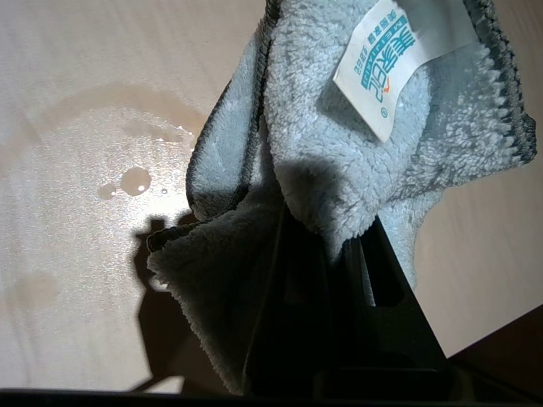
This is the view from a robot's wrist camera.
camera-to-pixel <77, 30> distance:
8.2 in
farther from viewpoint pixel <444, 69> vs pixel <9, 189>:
Pixel <9, 189>
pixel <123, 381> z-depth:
7.9 in
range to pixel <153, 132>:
8.5 in
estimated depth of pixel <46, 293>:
7.7 in
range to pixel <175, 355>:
8.2 in
